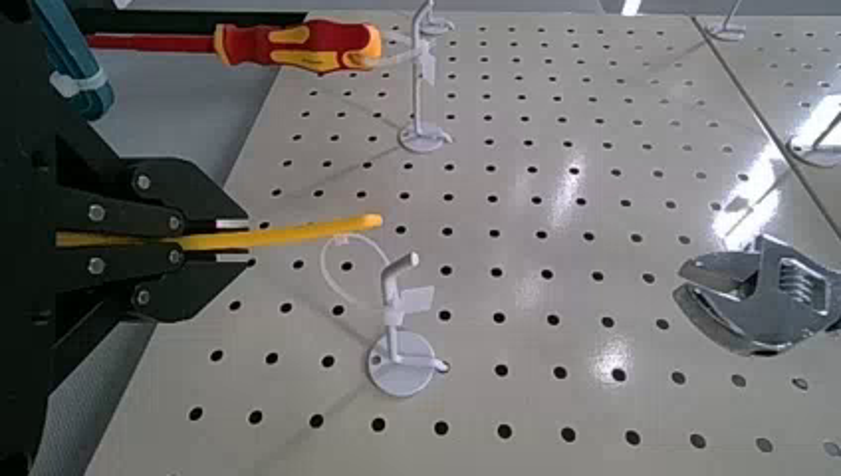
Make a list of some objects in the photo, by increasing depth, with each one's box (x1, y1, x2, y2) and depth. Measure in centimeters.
- blue tool handle: [34, 0, 115, 121], 16.8 cm
- white metal hook: [369, 252, 450, 397], 21.2 cm
- red and yellow screwdriver: [87, 20, 383, 73], 25.0 cm
- white metal hook: [399, 0, 452, 153], 31.7 cm
- white metal hook: [706, 0, 746, 42], 41.1 cm
- white metal hook: [419, 0, 454, 36], 42.4 cm

